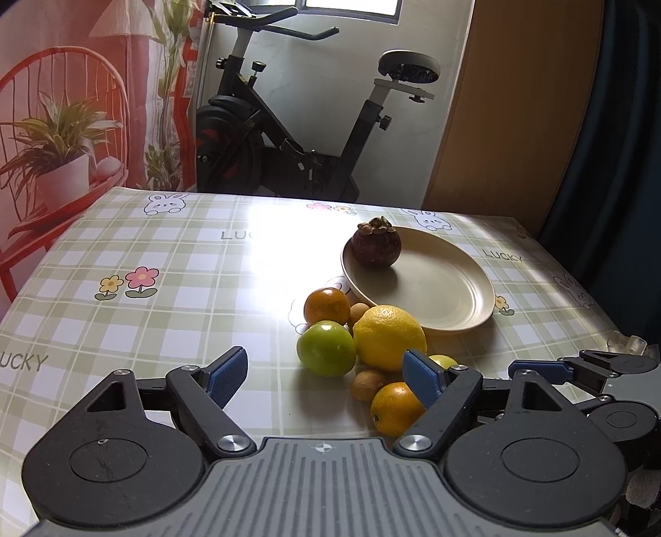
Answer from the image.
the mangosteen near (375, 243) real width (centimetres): 5.6
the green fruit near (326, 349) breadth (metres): 0.041
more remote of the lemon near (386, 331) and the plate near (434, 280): plate
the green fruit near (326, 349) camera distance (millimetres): 224
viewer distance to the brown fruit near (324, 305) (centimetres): 26.1
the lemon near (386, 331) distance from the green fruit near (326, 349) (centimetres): 4.8
